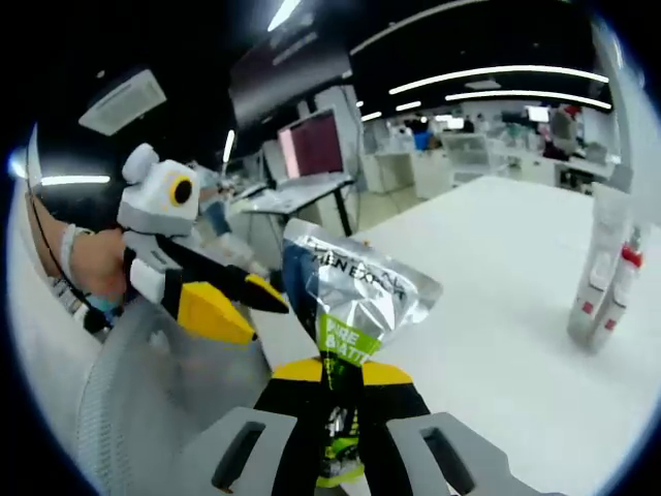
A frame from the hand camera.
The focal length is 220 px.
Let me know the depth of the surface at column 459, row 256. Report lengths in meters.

Maybe 0.384 meters.

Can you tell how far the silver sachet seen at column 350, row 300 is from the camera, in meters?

Close to 0.111 meters.

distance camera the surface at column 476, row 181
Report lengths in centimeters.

I'd say 82.4 centimeters.

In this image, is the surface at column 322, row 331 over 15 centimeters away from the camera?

No.

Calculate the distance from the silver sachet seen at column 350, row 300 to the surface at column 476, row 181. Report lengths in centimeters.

Somewhere around 100.4 centimeters.

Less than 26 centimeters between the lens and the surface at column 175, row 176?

Yes.

